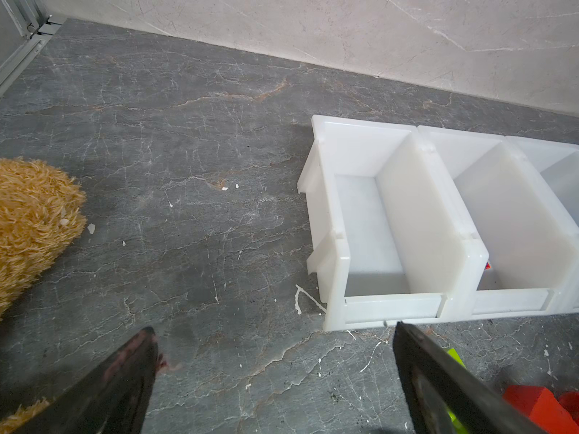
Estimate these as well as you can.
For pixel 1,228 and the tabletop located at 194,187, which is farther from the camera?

the tabletop located at 194,187

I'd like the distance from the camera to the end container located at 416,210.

254 mm, roughly.

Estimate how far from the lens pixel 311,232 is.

About 270 mm from the camera.

